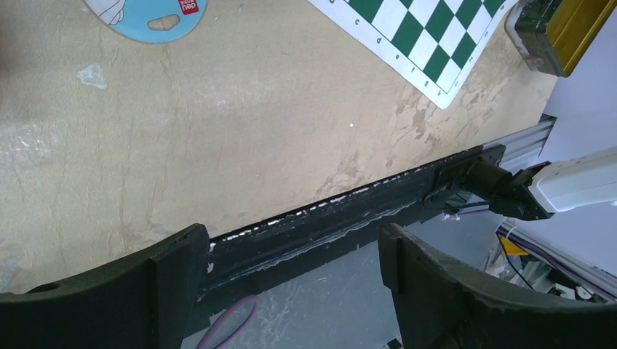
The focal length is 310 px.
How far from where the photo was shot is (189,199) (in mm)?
303

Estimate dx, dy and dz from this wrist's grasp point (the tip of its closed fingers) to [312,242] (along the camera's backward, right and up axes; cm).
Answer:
(-28.2, 0.7, -6.4)

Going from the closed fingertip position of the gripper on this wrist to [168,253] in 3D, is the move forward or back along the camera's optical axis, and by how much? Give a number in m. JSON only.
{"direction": "back", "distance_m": 0.044}

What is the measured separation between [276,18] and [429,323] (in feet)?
0.847

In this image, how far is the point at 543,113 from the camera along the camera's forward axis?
2.324ft

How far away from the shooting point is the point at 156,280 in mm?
96

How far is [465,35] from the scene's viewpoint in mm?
407

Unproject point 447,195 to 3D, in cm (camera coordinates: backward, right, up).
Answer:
(-56.7, 24.5, -3.3)

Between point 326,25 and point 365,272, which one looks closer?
point 326,25

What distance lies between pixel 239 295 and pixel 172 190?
0.177 m

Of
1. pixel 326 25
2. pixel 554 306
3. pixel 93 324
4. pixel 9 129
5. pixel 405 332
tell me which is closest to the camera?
pixel 554 306

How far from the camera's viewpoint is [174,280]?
0.360 feet

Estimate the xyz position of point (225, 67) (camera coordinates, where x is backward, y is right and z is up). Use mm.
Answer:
(-262, -74, 93)

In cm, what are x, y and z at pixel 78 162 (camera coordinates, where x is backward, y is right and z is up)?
(-23.6, -17.9, 1.2)

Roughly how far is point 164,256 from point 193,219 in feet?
0.745

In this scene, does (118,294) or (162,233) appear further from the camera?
(162,233)

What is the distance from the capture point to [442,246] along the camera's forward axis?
67.6 cm

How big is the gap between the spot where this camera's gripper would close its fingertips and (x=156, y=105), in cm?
17.4

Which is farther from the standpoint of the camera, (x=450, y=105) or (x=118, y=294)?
(x=450, y=105)

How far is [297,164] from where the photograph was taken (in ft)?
1.171

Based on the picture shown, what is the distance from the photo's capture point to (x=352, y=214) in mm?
452

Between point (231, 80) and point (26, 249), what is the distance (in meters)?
0.213

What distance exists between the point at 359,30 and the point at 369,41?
1.9cm

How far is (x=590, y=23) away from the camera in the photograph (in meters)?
0.503

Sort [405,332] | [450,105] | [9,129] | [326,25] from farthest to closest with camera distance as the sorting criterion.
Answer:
[450,105], [326,25], [9,129], [405,332]

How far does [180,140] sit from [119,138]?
0.046m

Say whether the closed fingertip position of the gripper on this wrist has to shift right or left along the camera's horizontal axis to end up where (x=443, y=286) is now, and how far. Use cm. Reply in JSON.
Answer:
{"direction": "right", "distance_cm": 4.2}
